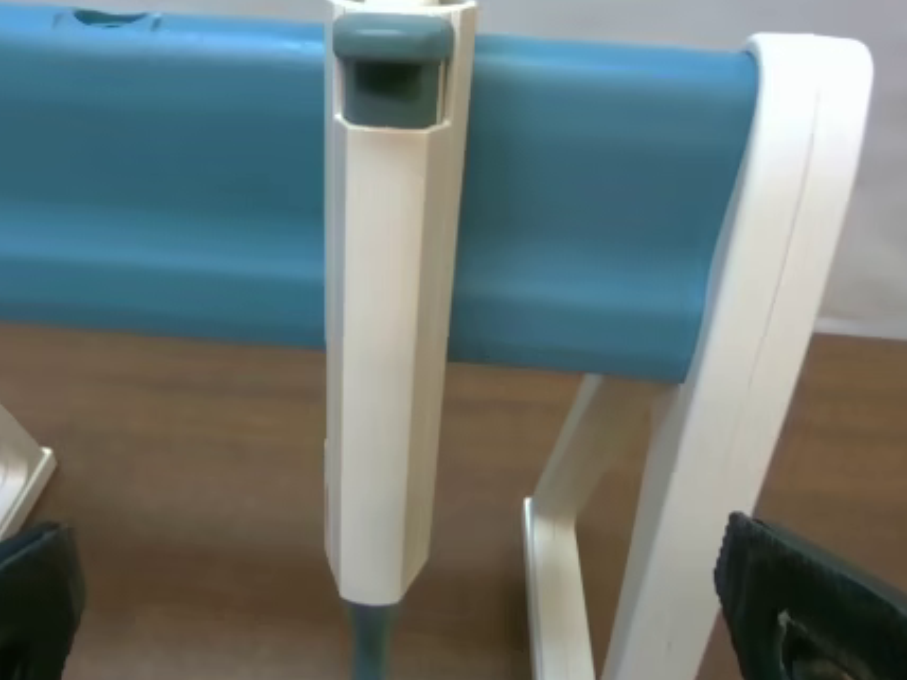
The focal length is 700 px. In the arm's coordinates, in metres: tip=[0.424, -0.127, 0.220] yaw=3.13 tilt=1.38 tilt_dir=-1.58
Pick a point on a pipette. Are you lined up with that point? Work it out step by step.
Pipette: pixel (397, 293)
Going straight down, the gripper lands: below the picture
Gap right in the picture ≈ -0.004 m
Gap up in the picture ≈ 0.050 m
Picture right, in the arm's axes = (cos(yaw), sin(yaw)) = (cos(3.13), sin(3.13)) = (-1.000, 0.012)
Picture up, in the arm's axes = (-sin(yaw), cos(yaw)) = (-0.012, -1.000)
Move = gap right * picture right + gap up * picture up = -0.004 * (-1.000, 0.012) + 0.050 * (-0.012, -1.000) = (0.003, -0.050) m
New position = tip + move = (0.424, -0.127) + (0.003, -0.050) = (0.427, -0.177) m
Distance to move = sqrt(0.003^2 + (-0.050)^2) = 0.050 m
Lined up (within 0.02 m)? 0.050 >= 0.02, so no
